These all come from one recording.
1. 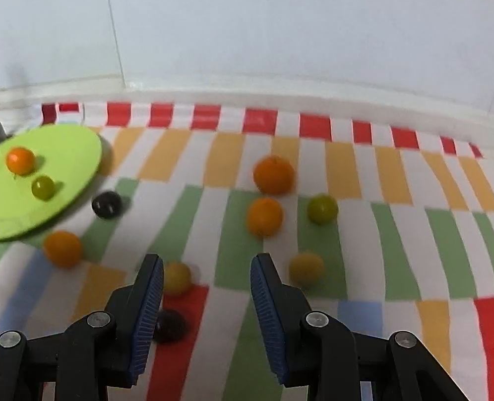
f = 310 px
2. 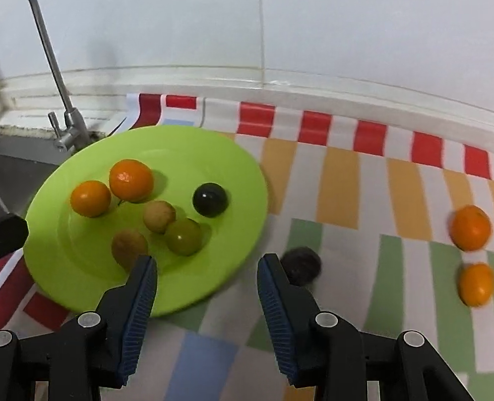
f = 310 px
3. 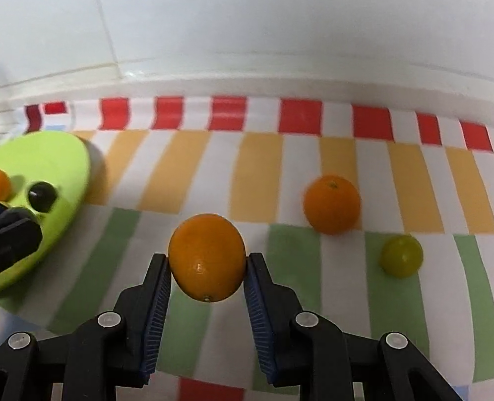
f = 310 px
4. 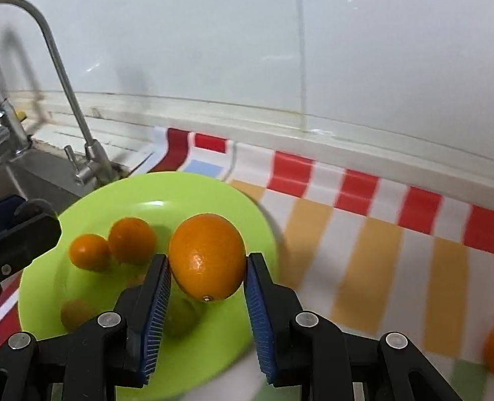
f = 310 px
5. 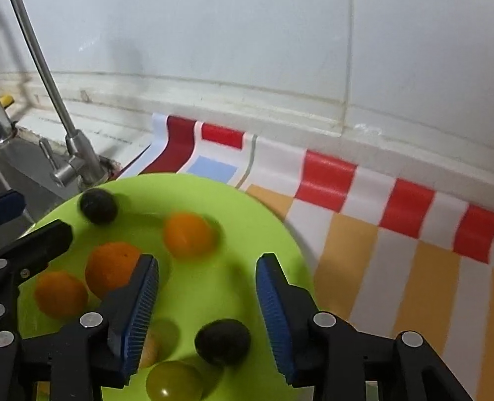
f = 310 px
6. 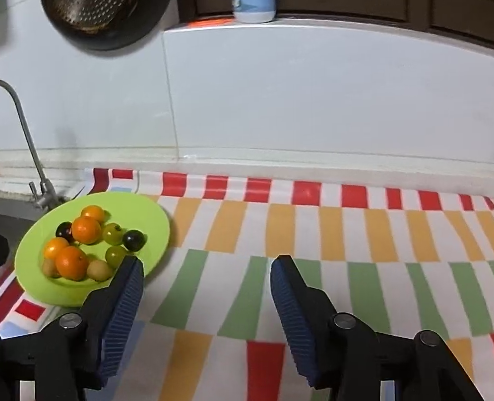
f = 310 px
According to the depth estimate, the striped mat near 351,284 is 0.326 metres from the camera.
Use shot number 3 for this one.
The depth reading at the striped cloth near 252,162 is 0.267 metres.
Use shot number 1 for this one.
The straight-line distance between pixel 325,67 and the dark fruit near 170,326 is 0.356 metres.
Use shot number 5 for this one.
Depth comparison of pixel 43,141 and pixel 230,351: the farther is pixel 43,141.
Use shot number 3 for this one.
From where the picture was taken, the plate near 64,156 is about 0.264 metres away.
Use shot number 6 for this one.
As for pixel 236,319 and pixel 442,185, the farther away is pixel 442,185.
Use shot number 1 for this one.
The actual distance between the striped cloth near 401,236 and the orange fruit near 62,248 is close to 0.312 metres.
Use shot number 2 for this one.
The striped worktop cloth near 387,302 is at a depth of 0.201 metres.
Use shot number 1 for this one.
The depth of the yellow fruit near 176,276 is 0.217 metres.
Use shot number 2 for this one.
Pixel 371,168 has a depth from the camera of 0.301 metres.
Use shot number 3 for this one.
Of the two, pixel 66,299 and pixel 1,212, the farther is pixel 66,299.
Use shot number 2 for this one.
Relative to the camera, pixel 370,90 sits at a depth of 0.316 metres.
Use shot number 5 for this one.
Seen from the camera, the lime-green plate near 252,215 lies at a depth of 0.203 metres.
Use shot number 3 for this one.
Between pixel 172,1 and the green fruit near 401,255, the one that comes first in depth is the green fruit near 401,255.
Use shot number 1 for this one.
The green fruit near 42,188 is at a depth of 0.275 metres.
